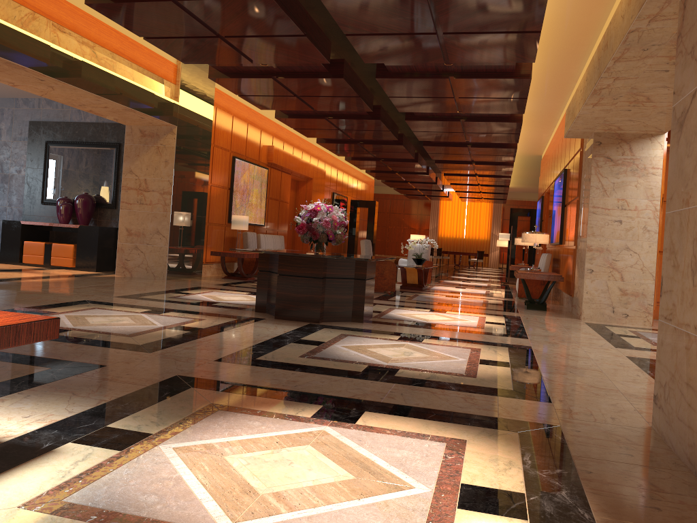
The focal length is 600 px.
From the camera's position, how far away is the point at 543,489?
2.36 metres

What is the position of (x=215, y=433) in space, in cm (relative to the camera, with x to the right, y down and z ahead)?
(-61, 89, 275)

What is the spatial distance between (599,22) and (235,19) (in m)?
5.04

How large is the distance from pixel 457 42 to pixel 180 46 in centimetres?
355

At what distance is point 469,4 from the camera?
19.2 ft

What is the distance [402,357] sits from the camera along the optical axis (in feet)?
16.2

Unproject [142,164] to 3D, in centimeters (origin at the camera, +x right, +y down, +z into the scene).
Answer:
(-371, -131, 1086)

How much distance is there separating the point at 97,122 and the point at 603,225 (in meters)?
9.78

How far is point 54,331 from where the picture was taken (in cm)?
238

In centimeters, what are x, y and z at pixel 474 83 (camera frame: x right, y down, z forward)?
(179, -220, 861)

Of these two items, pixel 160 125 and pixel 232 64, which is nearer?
pixel 232 64

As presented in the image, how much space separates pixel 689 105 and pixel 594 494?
199 centimetres

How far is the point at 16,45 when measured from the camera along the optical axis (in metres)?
7.11

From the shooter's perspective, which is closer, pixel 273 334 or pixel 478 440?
pixel 478 440

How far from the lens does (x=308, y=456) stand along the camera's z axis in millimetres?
2538

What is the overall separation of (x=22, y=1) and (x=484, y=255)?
24.1m

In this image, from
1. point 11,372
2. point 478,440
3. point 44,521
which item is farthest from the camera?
point 11,372

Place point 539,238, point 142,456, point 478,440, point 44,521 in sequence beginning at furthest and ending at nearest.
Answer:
1. point 539,238
2. point 478,440
3. point 142,456
4. point 44,521

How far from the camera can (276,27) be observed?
686cm

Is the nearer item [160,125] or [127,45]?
[127,45]

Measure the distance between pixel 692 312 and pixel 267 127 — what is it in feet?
42.9

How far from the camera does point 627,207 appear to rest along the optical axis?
864 centimetres

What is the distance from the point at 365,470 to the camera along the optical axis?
242 centimetres
